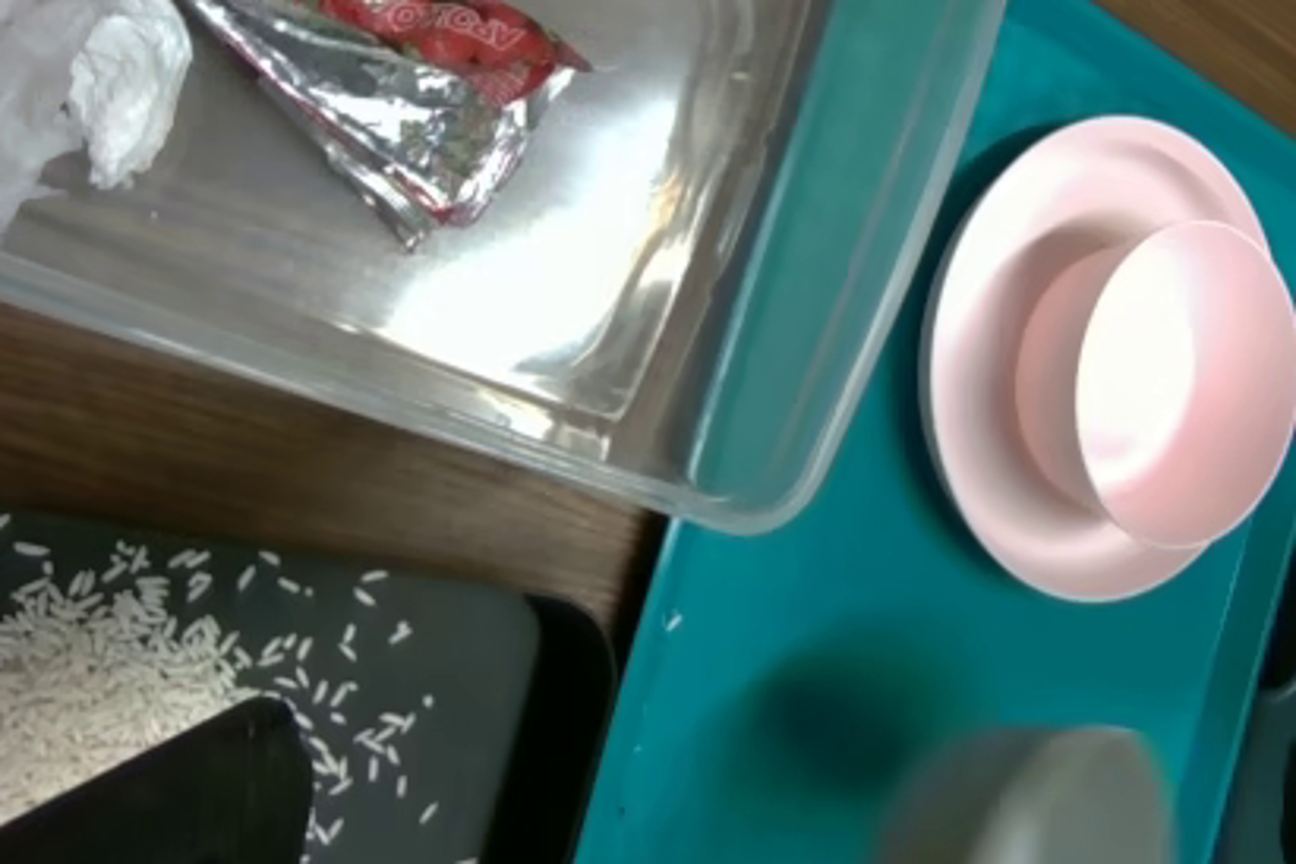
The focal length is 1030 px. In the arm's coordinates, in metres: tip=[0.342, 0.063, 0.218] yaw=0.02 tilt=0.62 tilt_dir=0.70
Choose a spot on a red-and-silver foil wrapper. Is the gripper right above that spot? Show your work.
Red-and-silver foil wrapper: pixel (414, 74)
Where the gripper would land: (409, 450)
Gap right in the image ≈ -0.002 m
Gap up in the image ≈ 0.100 m
Image right, in the arm's axes = (cos(yaw), sin(yaw)) = (cos(0.02), sin(0.02)) = (1.000, 0.020)
Image up, in the arm's axes = (-sin(yaw), cos(yaw)) = (-0.020, 1.000)
Move = gap right · image right + gap up · image up = -0.002 · (1.000, 0.020) + 0.100 · (-0.020, 1.000) = (-0.004, 0.100) m
New position = tip + move = (0.342, 0.063) + (-0.004, 0.100) = (0.338, 0.163) m
Distance to move = √((-0.004)² + 0.100²) = 0.100 m
Lined up (within 0.02 m)? 0.100 ≥ 0.02, so no
